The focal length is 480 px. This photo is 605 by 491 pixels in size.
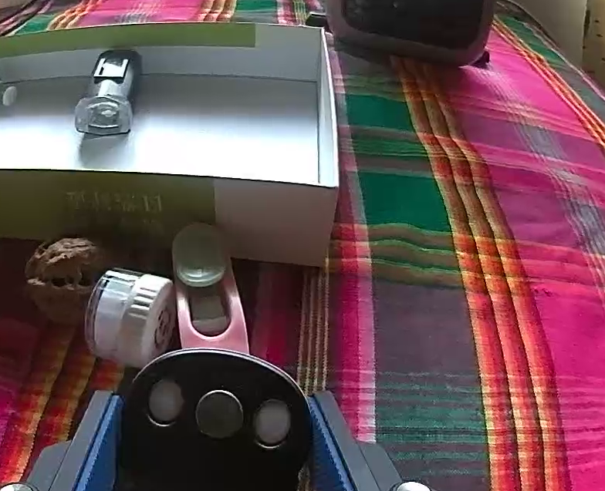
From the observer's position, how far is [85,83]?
25.2 centimetres

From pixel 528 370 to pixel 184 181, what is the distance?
0.426 feet

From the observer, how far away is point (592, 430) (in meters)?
0.132

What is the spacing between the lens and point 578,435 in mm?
130

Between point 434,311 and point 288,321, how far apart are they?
52 millimetres

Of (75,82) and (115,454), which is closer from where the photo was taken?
(115,454)

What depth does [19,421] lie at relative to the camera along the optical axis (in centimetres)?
11.3

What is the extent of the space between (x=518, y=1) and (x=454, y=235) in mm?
584

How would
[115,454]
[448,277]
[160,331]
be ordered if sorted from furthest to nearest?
[448,277] > [160,331] > [115,454]

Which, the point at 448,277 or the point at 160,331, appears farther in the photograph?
the point at 448,277

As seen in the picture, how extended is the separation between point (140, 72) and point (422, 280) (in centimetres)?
19.1

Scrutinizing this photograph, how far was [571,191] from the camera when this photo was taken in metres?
0.225

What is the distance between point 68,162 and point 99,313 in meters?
0.111

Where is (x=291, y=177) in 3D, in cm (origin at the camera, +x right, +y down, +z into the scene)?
(-0.4, -2.9, 20.0)

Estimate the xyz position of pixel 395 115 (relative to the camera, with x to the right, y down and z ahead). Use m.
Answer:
(0.053, -0.071, 0.253)

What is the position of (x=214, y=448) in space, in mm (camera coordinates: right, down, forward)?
(-19, 47, 102)

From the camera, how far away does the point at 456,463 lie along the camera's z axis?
4.81 inches

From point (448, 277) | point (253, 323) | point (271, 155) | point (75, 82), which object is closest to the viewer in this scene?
point (253, 323)

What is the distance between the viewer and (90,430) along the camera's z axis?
0.289 ft

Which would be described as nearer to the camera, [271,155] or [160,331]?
[160,331]

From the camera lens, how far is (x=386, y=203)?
7.77 inches

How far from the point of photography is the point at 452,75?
0.305 m

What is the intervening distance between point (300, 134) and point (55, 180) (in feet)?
0.397
